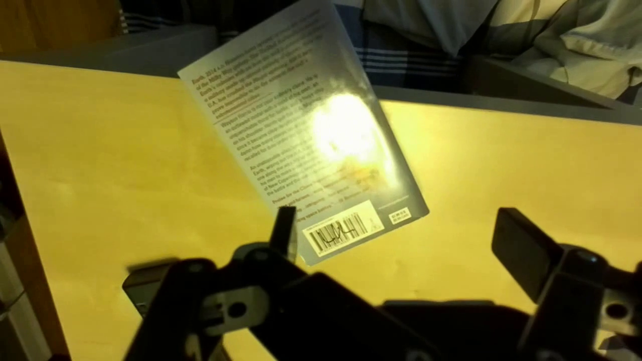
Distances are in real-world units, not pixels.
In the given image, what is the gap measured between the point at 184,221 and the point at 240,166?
88 millimetres

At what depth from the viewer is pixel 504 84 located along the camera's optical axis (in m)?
0.521

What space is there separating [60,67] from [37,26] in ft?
4.382

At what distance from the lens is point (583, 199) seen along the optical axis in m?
0.301

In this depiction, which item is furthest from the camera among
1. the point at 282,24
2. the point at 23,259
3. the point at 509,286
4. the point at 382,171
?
the point at 23,259

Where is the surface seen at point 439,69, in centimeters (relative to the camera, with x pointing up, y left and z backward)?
(20.0, -20.8, -65.7)

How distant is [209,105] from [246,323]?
0.171 metres

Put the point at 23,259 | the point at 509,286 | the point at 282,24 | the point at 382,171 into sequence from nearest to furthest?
1. the point at 282,24
2. the point at 382,171
3. the point at 509,286
4. the point at 23,259

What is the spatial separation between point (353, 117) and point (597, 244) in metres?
0.249

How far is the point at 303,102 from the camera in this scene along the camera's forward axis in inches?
9.68

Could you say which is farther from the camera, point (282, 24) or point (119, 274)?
point (119, 274)

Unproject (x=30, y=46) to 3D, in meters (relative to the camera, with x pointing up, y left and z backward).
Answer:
(0.468, 1.009, -1.274)

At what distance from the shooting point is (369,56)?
24.53 inches

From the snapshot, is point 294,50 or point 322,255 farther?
point 322,255

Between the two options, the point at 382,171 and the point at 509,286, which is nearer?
the point at 382,171

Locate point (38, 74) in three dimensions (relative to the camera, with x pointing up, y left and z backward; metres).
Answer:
(0.076, 0.202, -0.262)

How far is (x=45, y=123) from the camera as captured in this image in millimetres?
278

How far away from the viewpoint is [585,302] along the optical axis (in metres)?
0.087

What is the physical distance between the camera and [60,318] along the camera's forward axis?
0.370m

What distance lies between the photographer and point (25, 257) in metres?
1.570

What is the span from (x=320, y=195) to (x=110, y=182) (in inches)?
6.85

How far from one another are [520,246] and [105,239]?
328mm

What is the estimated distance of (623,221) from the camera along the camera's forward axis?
1.014 feet
